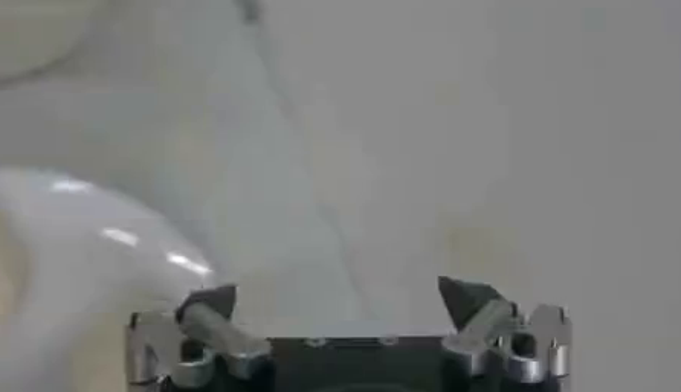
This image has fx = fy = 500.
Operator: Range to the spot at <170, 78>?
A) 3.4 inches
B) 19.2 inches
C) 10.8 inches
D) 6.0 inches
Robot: B)
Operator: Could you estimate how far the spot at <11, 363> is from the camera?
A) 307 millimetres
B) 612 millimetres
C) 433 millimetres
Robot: A)
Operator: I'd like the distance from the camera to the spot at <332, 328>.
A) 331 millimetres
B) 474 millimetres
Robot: B)
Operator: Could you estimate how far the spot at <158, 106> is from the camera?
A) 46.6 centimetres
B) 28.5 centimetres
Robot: A)
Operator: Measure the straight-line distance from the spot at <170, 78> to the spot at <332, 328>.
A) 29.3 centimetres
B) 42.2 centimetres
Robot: A)
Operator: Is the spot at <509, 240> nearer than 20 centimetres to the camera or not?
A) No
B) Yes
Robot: A)
